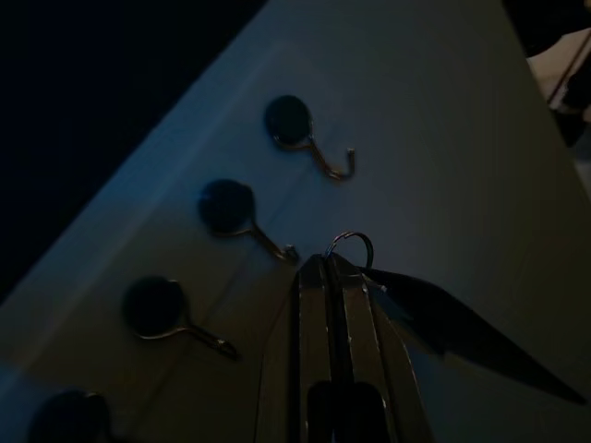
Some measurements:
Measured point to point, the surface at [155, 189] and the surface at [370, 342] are 0.09 meters apart.
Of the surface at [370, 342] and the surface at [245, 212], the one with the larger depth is the surface at [245, 212].
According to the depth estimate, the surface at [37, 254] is 0.11 meters from the camera.
